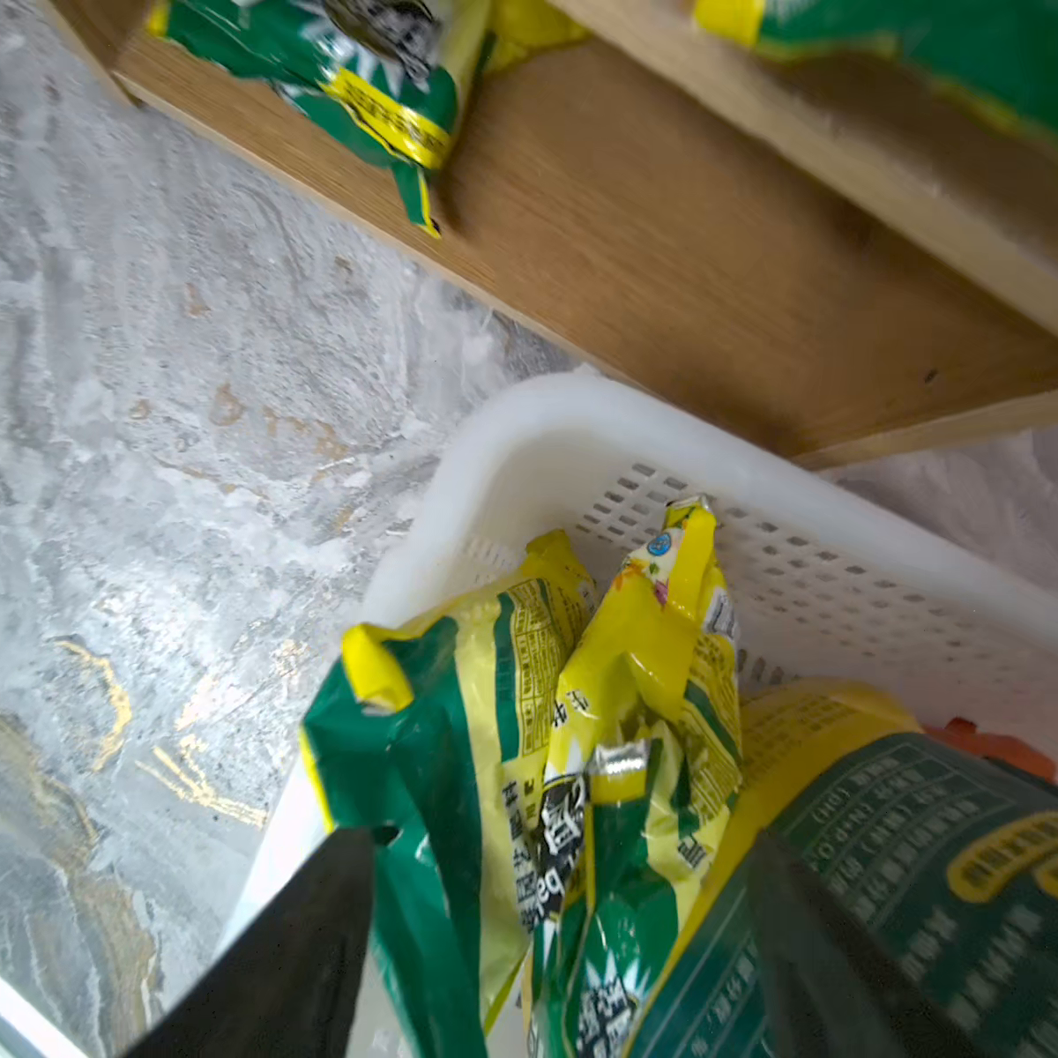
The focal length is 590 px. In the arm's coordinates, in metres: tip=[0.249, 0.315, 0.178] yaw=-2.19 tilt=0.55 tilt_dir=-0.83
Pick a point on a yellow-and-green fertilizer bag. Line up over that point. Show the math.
Yellow-and-green fertilizer bag: pixel (643, 751)
Where the gripper would land: (533, 732)
Offset right in the image ≈ 0.027 m
Offset up in the image ≈ 0.000 m
Image right, in the arm's axes = (cos(yaw), sin(yaw)) = (cos(-2.19), sin(-2.19)) = (-0.580, -0.814)
Image up, in the arm's axes = (-sin(yaw), cos(yaw)) = (0.814, -0.580)
Move = offset right * image right + offset up * image up = 0.027 * (-0.580, -0.814) + 0.000 * (0.814, -0.580) = (-0.016, -0.022) m
Goal = tip + move = (0.249, 0.315) + (-0.016, -0.022) = (0.233, 0.293) m
Length of the move = sqrt((-0.016)^2 + (-0.022)^2) = 0.027 m
Lined up before the move (within 0.02 m)? 0.027 >= 0.02, so no
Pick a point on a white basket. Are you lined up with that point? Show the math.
White basket: pixel (860, 597)
Where the gripper would land: (533, 732)
Offset right in the image ≈ 0.114 m
Offset up in the image ≈ 0.036 m
Image right, in the arm's axes = (cos(yaw), sin(yaw)) = (cos(-2.19), sin(-2.19)) = (-0.580, -0.814)
Image up, in the arm's axes = (-sin(yaw), cos(yaw)) = (0.814, -0.580)
Move = offset right * image right + offset up * image up = 0.114 * (-0.580, -0.814) + 0.036 * (0.814, -0.580) = (-0.037, -0.114) m
Goal = tip + move = (0.249, 0.315) + (-0.037, -0.114) = (0.212, 0.201) m
Length of the move = sqrt((-0.037)^2 + (-0.114)^2) = 0.120 m
Lined up (within 0.02 m)? 0.120 >= 0.02, so no
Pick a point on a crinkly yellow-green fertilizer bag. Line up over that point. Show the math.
Crinkly yellow-green fertilizer bag: pixel (431, 711)
Where the gripper would land: (533, 732)
Offset right in the image ≈ -0.027 m
Offset up in the image ≈ 0.010 m
Image right, in the arm's axes = (cos(yaw), sin(yaw)) = (cos(-2.19), sin(-2.19)) = (-0.580, -0.814)
Image up, in the arm's axes = (-sin(yaw), cos(yaw)) = (0.814, -0.580)
Move = offset right * image right + offset up * image up = -0.027 * (-0.580, -0.814) + 0.010 * (0.814, -0.580) = (0.024, 0.016) m
Goal = tip + move = (0.249, 0.315) + (0.024, 0.016) = (0.273, 0.331) m
Length of the move = sqrt(0.024^2 + 0.016^2) = 0.029 m
Lined up before the move (within 0.02 m)? 0.029 >= 0.02, so no
